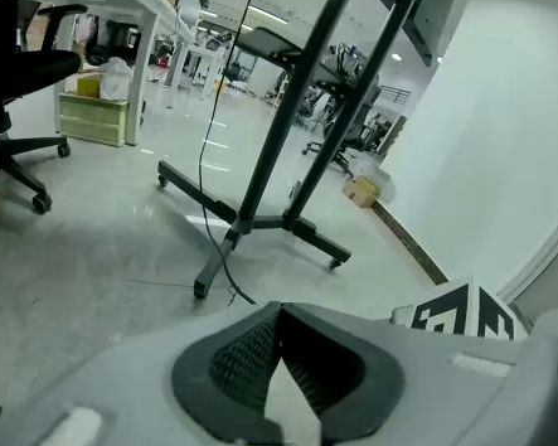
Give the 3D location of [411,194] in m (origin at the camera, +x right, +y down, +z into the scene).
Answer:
(1.062, -0.216, 1.341)

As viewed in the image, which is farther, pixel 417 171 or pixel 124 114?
pixel 417 171

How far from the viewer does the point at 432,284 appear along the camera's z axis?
1063 mm

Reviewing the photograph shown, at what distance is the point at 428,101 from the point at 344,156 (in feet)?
3.668

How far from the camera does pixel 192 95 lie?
2.504 metres

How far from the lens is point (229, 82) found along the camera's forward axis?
3766 mm

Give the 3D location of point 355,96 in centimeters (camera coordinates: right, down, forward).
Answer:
(22.3, -36.2, 46.1)

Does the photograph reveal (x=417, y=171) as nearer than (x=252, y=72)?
Yes

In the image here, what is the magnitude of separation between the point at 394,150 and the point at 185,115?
6.574 feet

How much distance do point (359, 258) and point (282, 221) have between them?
19.58 inches

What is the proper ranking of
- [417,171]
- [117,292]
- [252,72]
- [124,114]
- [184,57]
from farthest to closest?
[252,72], [184,57], [417,171], [124,114], [117,292]

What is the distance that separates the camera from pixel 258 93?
4.237 metres

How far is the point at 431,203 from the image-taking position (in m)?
1.193

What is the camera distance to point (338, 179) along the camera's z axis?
6.308 feet

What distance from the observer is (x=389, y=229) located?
1.452m

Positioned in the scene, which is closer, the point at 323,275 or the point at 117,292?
the point at 117,292

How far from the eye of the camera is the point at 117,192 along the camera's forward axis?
0.574m

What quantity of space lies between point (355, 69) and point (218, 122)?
65.97 inches

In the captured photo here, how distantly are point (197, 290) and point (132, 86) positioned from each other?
38.54 inches

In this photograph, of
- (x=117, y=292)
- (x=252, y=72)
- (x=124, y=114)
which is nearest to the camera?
(x=117, y=292)

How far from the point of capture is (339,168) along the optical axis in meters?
2.339

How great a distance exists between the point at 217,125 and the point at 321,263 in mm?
1658

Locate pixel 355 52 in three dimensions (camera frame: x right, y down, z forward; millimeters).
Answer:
(247, -538, 449)
